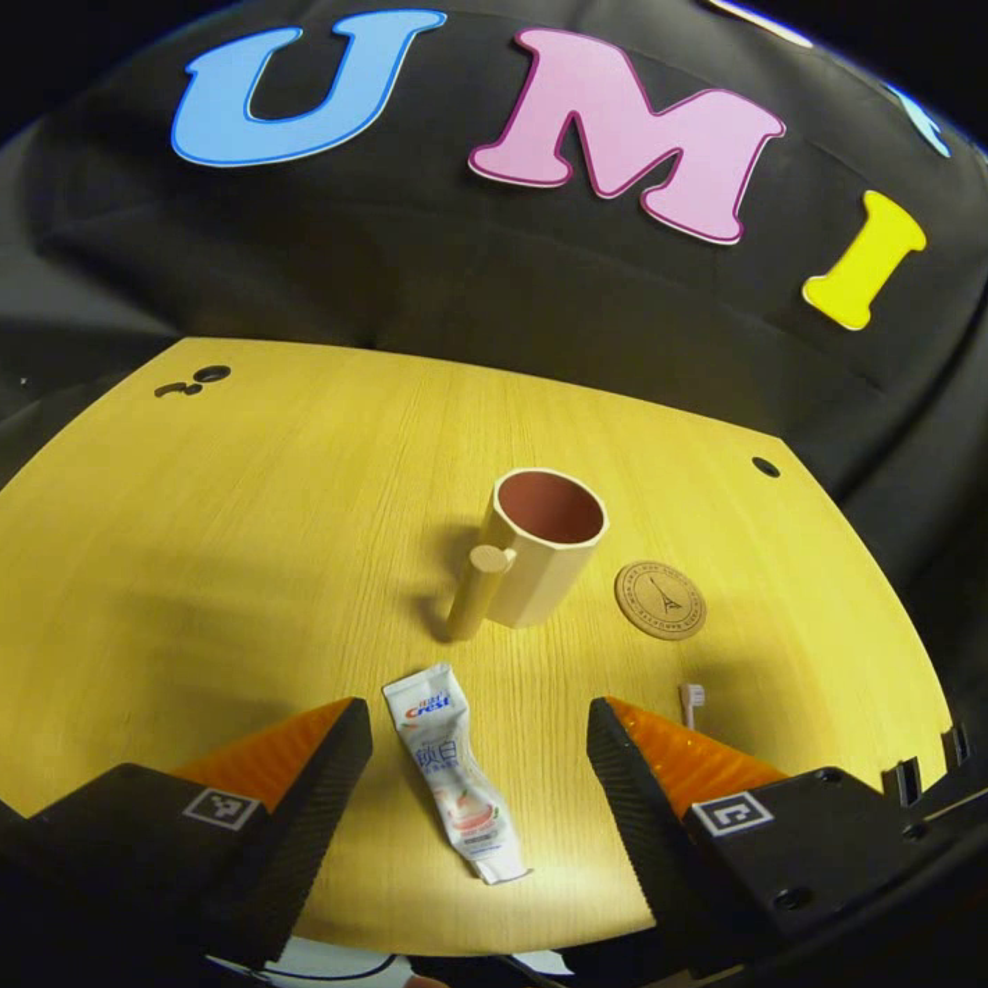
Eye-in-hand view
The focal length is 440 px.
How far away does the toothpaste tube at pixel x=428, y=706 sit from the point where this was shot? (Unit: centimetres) About 24.2cm from the camera.
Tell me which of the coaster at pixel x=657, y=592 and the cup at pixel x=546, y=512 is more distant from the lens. That's the coaster.
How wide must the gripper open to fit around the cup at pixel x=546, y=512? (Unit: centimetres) 6.7cm or so.
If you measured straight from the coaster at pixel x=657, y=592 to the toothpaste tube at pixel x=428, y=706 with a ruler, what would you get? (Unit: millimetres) Looks like 224mm.
